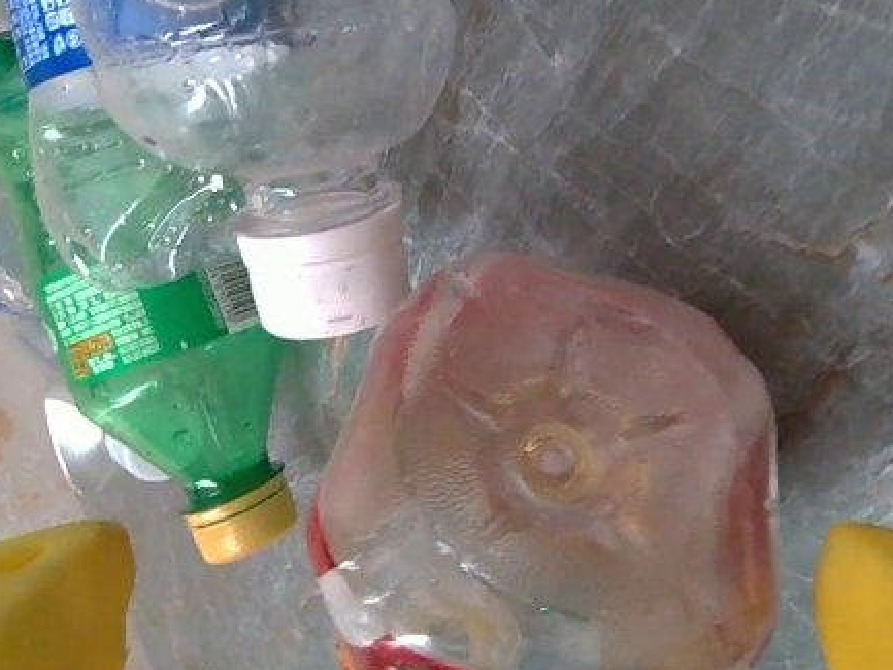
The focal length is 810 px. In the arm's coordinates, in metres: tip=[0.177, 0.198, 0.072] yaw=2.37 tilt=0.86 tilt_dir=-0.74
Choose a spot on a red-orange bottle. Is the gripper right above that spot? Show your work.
Red-orange bottle: pixel (549, 493)
Where the gripper would land: (477, 562)
Offset right in the image ≈ 0.001 m
Offset up in the image ≈ 0.006 m
Image right, in the arm's axes = (cos(yaw), sin(yaw)) = (cos(2.37), sin(2.37)) = (-0.717, 0.697)
Image up, in the arm's axes = (-sin(yaw), cos(yaw)) = (-0.697, -0.717)
Move = offset right · image right + offset up · image up = 0.001 · (-0.717, 0.697) + 0.006 · (-0.697, -0.717) = (-0.005, -0.004) m
New position = tip + move = (0.177, 0.198) + (-0.005, -0.004) = (0.172, 0.194) m
Length of the move = √((-0.005)² + (-0.004)²) = 0.006 m
Lined up (within 0.02 m)? 0.006 < 0.02, so yes
